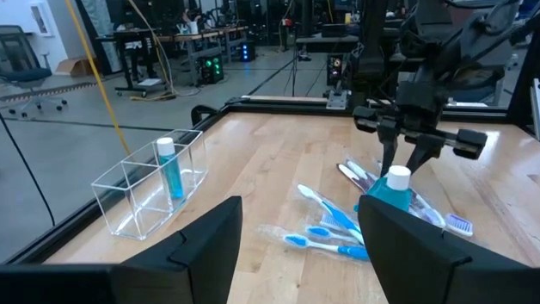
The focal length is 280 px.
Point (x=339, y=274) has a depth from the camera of 296 mm.
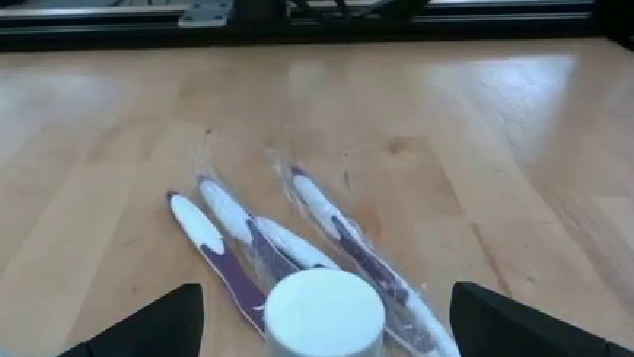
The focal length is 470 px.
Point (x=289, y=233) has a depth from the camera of 231 mm.
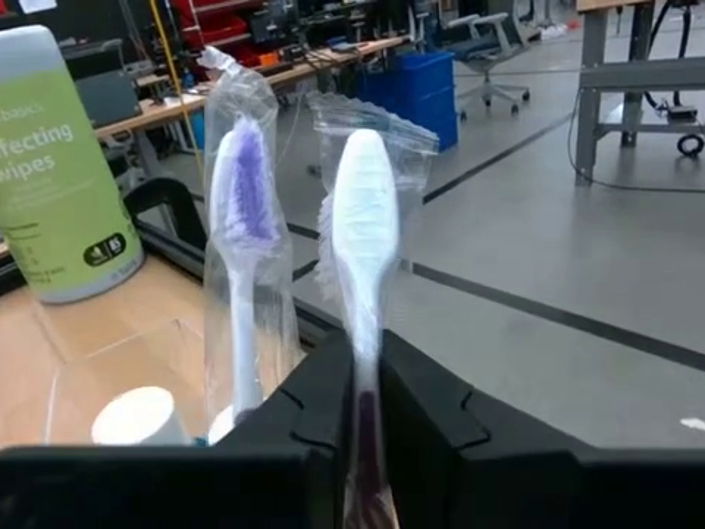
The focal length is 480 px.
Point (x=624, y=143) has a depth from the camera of 2793 mm.
